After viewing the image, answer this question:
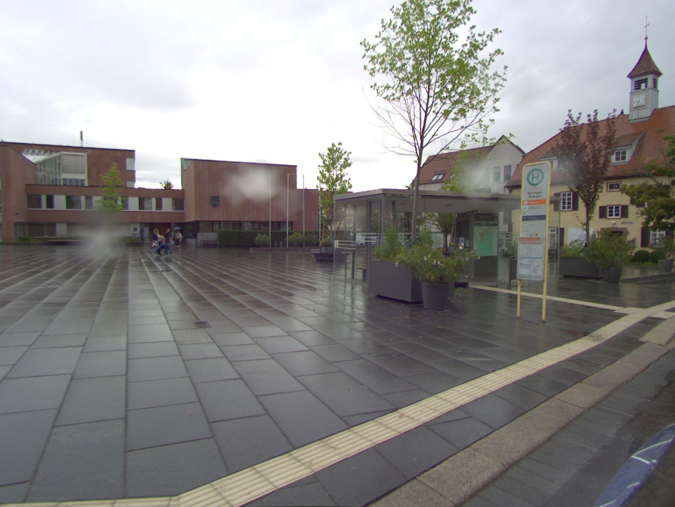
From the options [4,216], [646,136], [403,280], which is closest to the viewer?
[403,280]

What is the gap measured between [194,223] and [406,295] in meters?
41.3

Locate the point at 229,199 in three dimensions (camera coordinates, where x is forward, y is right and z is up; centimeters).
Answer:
(4770, -1254, 605)

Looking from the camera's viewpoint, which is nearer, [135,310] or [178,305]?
[135,310]

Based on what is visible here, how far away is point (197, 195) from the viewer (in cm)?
4597

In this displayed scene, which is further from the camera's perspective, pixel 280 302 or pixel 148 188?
pixel 148 188

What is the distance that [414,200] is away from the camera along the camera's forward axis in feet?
42.7

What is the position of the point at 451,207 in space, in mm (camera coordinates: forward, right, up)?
(14572, 3856, 1523)

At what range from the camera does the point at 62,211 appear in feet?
156

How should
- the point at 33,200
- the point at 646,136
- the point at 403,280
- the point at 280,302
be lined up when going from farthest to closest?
the point at 33,200, the point at 646,136, the point at 403,280, the point at 280,302

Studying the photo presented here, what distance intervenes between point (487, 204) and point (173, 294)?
419 inches

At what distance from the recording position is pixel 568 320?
325 inches

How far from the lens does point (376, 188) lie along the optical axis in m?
12.1

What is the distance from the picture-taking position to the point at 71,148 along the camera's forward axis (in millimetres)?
56818

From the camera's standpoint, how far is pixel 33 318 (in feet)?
21.0

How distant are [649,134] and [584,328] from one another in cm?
3645

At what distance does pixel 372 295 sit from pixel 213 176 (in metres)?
40.4

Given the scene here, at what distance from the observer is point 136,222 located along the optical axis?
5198 cm

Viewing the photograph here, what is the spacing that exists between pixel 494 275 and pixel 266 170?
38.0 meters

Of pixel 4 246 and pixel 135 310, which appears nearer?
pixel 135 310

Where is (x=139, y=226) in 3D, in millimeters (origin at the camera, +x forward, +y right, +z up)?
(52147, -25532, 3287)

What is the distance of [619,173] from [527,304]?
31082mm

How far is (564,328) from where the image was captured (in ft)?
25.3
